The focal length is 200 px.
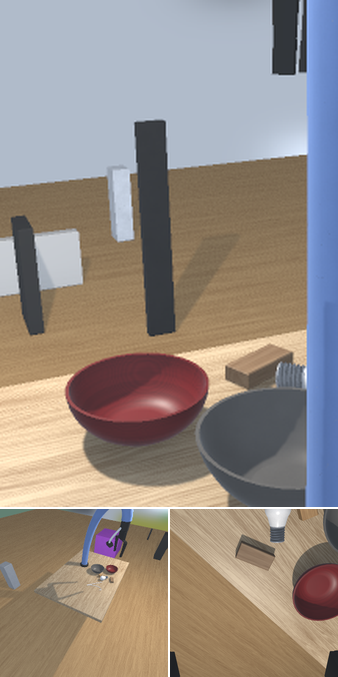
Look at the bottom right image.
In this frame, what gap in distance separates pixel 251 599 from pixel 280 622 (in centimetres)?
9.2

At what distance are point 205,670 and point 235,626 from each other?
1.521 ft

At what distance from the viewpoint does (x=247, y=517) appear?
34.2 centimetres

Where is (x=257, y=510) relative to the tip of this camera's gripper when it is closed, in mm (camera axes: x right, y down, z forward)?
(7, -180, 231)

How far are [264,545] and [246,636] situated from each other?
3.337ft

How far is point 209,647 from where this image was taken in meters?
1.336

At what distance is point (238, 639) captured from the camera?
4.316ft

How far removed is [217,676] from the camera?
1.479 meters

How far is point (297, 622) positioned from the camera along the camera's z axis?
0.460 metres

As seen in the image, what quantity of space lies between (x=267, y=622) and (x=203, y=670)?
24.29 inches

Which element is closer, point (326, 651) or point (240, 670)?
point (326, 651)

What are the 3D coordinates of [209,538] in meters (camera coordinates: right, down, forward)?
(-0.081, -0.099, 0.355)

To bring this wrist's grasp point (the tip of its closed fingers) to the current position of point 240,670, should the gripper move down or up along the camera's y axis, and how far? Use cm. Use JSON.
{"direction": "down", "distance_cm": 53.8}

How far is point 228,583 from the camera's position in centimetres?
111.4

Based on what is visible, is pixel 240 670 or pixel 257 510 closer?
pixel 257 510

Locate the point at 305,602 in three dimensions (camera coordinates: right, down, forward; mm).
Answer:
(109, 20, 420)

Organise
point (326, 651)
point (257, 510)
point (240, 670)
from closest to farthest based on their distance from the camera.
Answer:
point (257, 510), point (326, 651), point (240, 670)

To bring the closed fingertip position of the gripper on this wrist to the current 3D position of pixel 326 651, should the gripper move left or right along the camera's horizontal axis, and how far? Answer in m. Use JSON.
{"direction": "right", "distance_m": 0.189}

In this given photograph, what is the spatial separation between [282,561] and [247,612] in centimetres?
85.5

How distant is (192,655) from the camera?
1361 mm

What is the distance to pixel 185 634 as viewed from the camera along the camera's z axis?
4.166 ft

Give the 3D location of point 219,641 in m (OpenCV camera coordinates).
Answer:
(-0.228, 0.322, 1.315)

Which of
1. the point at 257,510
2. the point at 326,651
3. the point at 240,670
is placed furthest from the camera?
the point at 240,670

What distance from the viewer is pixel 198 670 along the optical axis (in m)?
1.439

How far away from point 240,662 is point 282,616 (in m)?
1.080
